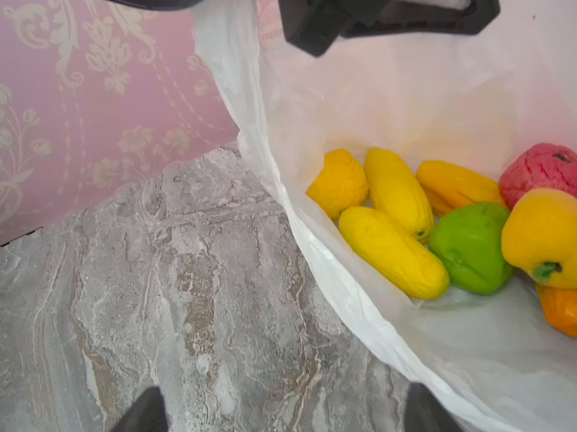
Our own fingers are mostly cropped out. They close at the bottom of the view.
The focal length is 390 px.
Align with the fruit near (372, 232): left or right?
The fruit near (372, 232)? right.

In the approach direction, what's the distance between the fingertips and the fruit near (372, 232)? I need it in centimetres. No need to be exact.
Approximately 25 cm.

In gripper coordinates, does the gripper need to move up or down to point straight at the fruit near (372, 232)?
Go down.

